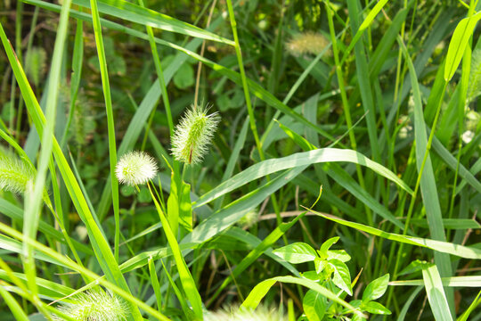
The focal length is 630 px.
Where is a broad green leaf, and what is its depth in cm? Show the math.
Pixel: (297, 162)
Endpoints: (197, 200), (391, 171)
Apparent span = √((391 - 197)² + (200 - 171)²) = 196 px
Real span ≈ 14.2 cm
Distance from the camera = focal length × real span / apparent span = 630 × 14.2 / 196 = 45.6 cm
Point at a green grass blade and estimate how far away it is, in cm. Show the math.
Pixel: (427, 175)
Endpoints: (402, 45), (450, 303)
Apparent span = √((450 - 402)² + (303 - 45)²) = 262 px
Real span ≈ 19.8 cm
Distance from the camera = focal length × real span / apparent span = 630 × 19.8 / 262 = 47.6 cm
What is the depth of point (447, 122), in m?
0.497
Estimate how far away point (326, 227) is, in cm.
59.0
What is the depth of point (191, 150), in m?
0.426
